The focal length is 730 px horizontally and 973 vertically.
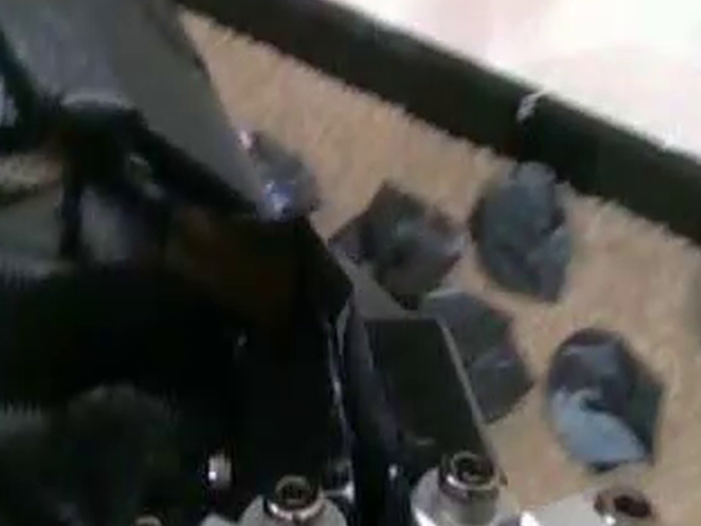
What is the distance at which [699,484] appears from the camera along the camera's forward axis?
1.491 feet

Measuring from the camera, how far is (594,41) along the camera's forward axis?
17.15 inches

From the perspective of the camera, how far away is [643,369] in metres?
0.474

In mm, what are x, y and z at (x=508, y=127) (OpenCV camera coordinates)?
(102, -66, 504)

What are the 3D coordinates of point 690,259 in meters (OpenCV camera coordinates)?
(0.214, -0.001, 0.501)

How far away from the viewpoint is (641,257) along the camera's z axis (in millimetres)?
501

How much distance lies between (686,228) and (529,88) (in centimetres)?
12.1

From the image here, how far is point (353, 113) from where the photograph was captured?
531 mm

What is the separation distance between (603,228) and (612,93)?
0.078 metres

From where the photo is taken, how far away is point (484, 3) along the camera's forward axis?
0.452 metres

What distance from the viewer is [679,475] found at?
1.493 feet

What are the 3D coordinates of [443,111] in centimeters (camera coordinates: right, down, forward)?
(6.1, -7.7, 51.8)

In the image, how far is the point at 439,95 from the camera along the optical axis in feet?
1.675

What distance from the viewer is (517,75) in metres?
0.480

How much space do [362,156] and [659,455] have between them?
23.2 centimetres
